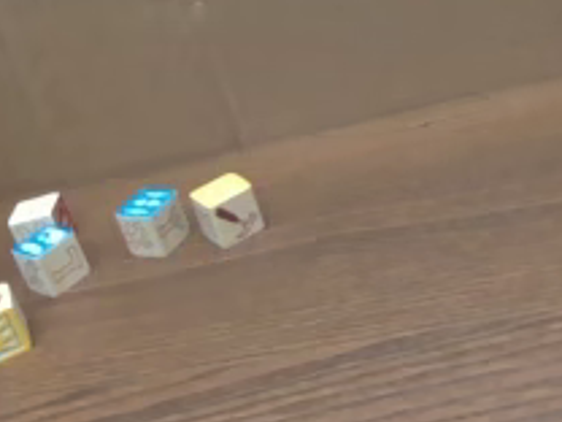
**Question:** distance from camera to pixel (468, 133), in mm?
**Answer:** 565 millimetres

**Question:** please estimate depth for pixel (174, 79)
I need it in mm.
**Answer:** 641 millimetres

**Question:** How much distance lies between pixel (560, 1) and pixel (163, 182), point to point, in mm?
**Answer:** 308 millimetres

**Question:** Seen from the camera, which is farther off, pixel (155, 206) or pixel (163, 182)?
**Answer:** Pixel (163, 182)

**Question:** What depth does the camera see pixel (506, 166) at, in mm?
**Answer:** 516 millimetres

**Question:** What's farther from the viewpoint: pixel (374, 290) or pixel (560, 1)?
**Answer:** Pixel (560, 1)

